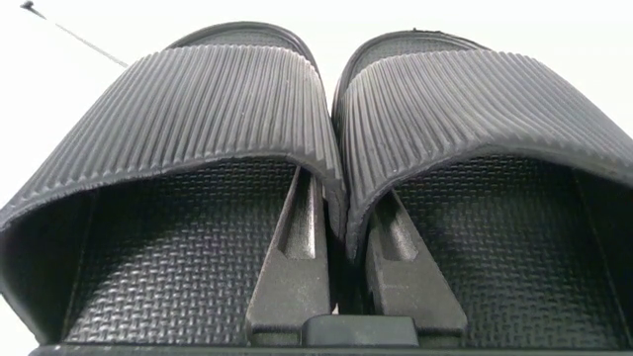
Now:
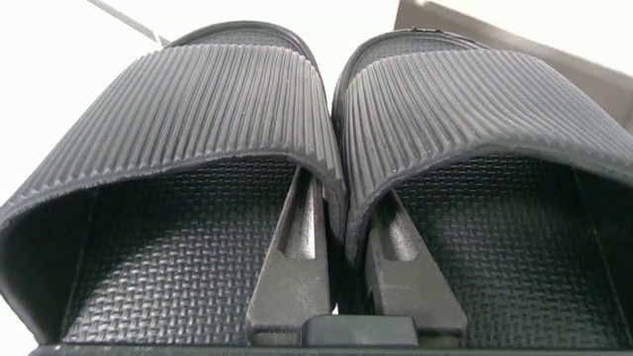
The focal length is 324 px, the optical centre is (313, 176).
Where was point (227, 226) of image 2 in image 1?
moved
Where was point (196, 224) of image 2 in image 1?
moved
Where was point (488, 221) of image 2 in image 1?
moved
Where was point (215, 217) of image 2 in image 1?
moved
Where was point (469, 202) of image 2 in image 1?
moved
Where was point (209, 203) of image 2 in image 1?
moved
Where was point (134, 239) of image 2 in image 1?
on the gripper
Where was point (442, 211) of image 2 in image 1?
moved
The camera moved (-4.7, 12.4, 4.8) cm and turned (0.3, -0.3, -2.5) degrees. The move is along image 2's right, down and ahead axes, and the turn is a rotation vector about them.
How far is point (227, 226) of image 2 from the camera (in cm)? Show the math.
Same point in image 1: it moved, so can't triangulate
Estimated depth ≈ 11.4 cm
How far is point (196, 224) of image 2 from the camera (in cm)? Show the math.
Same point in image 1: it moved, so can't triangulate
Estimated depth ≈ 11.5 cm
